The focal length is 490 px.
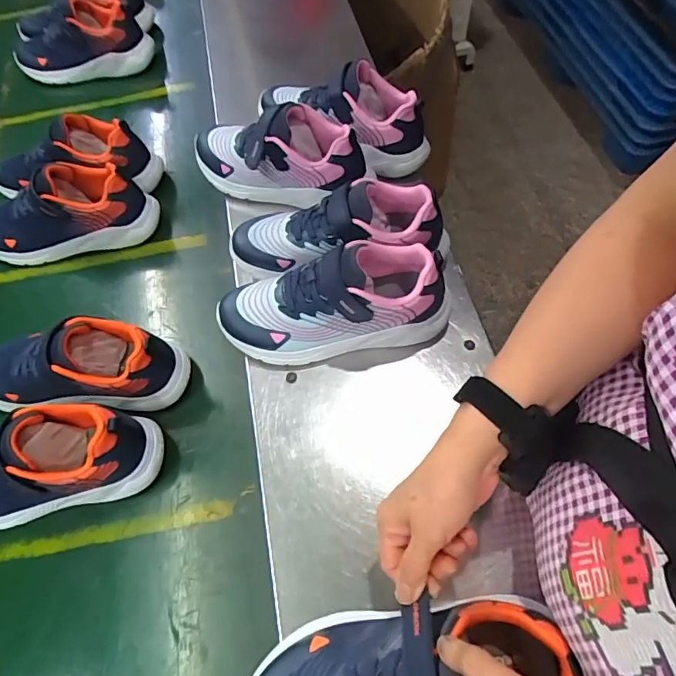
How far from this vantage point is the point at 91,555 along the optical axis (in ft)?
1.641

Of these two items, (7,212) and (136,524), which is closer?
(136,524)

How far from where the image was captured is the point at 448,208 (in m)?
1.536

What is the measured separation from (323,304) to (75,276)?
0.385m

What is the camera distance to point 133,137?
0.663 meters

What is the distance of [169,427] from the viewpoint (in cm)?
54.3

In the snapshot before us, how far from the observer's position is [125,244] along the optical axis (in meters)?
0.654

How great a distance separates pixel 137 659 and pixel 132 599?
50mm

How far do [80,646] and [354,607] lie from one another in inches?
10.61

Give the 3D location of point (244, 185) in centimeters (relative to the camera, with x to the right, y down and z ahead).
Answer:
(-12.4, -20.2, 63.7)

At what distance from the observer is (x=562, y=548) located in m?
0.331

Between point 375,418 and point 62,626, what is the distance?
36.4cm

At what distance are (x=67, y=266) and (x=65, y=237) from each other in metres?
0.046

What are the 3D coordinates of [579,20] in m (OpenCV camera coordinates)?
(0.752, -0.994, 1.515)

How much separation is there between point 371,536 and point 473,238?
1190 millimetres

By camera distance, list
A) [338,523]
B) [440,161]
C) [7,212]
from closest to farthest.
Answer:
1. [338,523]
2. [7,212]
3. [440,161]

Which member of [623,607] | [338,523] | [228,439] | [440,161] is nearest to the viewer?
[623,607]

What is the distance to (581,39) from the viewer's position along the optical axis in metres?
1.538

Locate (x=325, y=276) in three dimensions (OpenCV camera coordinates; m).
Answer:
(-0.012, -0.061, 0.480)

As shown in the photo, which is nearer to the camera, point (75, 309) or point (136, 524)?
point (136, 524)

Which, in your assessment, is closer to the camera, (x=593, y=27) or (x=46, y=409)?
(x=46, y=409)

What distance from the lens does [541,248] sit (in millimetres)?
1446

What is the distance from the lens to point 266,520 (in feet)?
1.536
